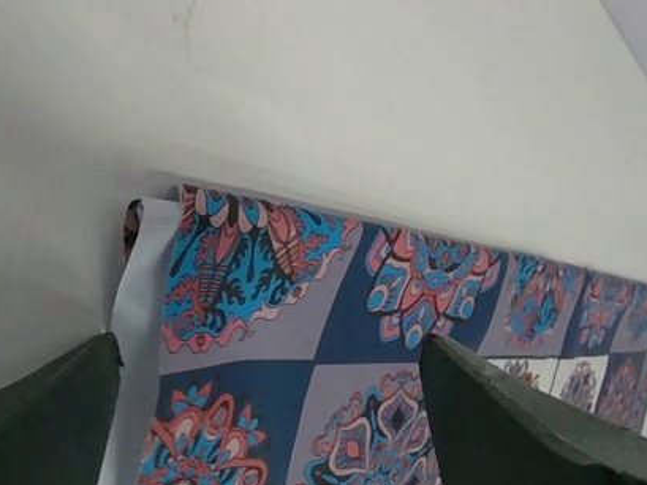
Input: What distance is the placemat seen at (239, 266) from the camera at? Tell me briefly.
Output: The camera is 17.3 cm from the placemat seen at (239, 266).
Input: In the actual world, pixel (100, 130) is how far from the placemat seen at (239, 266)? Tell me briefly.
Output: Just about 5.5 cm.
Input: what depth is pixel (442, 16) at
Tell me briefly.
Output: It's about 22.4 cm away.
Input: which of pixel (250, 438) and pixel (100, 130) does the camera see from farther away
Tell me briefly.
Output: Pixel (250, 438) is further.
Input: Which is the more faraway one, pixel (457, 206) or pixel (282, 335)? Tell me briefly.
Output: Pixel (457, 206) sits farther back.
Input: For this image, is pixel (587, 327) less than 30 cm away from the camera?
Output: No.
Input: Let me know whether pixel (369, 125) is farther from the camera than 40 cm.
Output: No.
Input: Pixel (587, 327) is how far from pixel (457, 206)? Tell me briefly.
Output: 20.5 cm
